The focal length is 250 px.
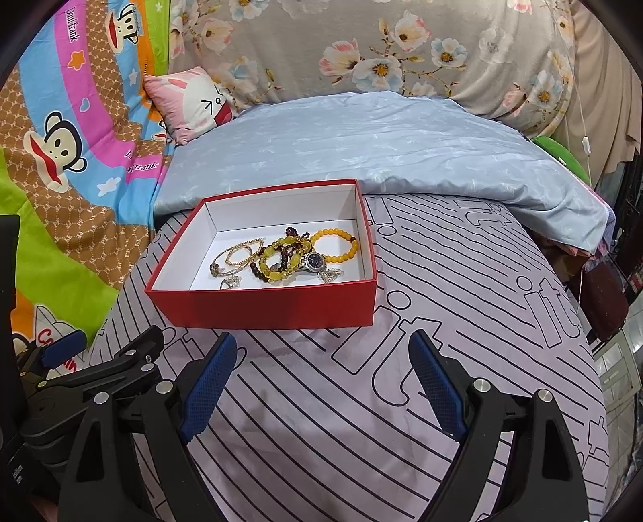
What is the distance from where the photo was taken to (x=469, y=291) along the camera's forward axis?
0.248 metres

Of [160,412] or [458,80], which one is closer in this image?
[160,412]

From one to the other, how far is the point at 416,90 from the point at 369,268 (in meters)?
1.094

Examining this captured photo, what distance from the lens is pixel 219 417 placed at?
0.183m

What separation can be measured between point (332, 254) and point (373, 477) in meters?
0.248

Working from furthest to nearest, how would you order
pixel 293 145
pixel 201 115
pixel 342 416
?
pixel 201 115
pixel 293 145
pixel 342 416

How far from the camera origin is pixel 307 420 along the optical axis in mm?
181

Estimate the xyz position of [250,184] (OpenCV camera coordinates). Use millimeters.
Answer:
(-126, -149, 403)

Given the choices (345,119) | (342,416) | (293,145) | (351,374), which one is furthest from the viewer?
(345,119)

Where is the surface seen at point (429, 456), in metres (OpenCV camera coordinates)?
(0.085, 0.148, 0.144)

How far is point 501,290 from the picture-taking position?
240 millimetres

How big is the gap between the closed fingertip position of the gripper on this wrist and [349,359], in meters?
0.099

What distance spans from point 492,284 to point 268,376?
268 mm

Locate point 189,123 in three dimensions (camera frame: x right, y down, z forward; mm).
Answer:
(-496, -547, 708)

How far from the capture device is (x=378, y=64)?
0.769 meters

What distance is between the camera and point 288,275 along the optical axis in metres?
0.272

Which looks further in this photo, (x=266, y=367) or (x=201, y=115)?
(x=201, y=115)

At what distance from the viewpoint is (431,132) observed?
0.569m

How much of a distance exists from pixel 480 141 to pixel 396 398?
72.0 cm

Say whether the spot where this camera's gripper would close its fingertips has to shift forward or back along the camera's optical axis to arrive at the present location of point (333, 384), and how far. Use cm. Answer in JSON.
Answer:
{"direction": "forward", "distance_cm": 7.2}

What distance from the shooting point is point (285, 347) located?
23.0 cm

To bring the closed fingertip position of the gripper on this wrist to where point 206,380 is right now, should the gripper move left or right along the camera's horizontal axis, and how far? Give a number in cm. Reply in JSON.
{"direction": "left", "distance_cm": 4.3}

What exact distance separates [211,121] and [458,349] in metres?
1.053

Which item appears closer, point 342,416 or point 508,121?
point 342,416

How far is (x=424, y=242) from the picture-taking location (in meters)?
0.308

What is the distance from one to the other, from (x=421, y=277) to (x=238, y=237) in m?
0.262

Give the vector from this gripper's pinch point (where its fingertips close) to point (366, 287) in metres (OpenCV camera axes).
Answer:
(0.033, -0.023, 0.063)
